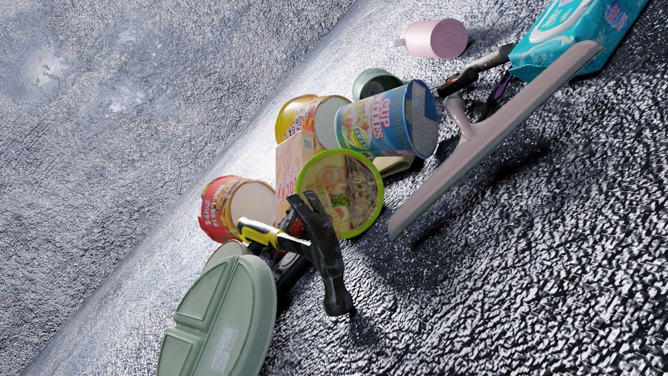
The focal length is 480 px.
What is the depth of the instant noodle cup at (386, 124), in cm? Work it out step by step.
Edges: (334, 120), (438, 120)
Real size parallel to the image plane ~ 13.3 cm
Size in the image = 438 - 334 = 104 px
Depth = focal length * real size / size in the image = 480 * 13.3 / 104 = 61.4 cm
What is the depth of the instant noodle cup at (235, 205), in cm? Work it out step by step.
Edges: (198, 217), (275, 217)
Real size parallel to the image plane ~ 14.5 cm
Size in the image = 275 - 198 = 77 px
Depth = focal length * real size / size in the image = 480 * 14.5 / 77 = 90.4 cm
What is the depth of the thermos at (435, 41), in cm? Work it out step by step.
Edges: (393, 41), (468, 41)
Real size parallel to the image plane ~ 13.5 cm
Size in the image = 468 - 393 = 75 px
Depth = focal length * real size / size in the image = 480 * 13.5 / 75 = 86.4 cm
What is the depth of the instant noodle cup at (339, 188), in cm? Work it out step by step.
Edges: (313, 156), (375, 220)
Real size parallel to the image plane ~ 12.0 cm
Size in the image = sqrt((375 - 313)**2 + (220 - 156)**2) = 89 px
Depth = focal length * real size / size in the image = 480 * 12.0 / 89 = 64.7 cm
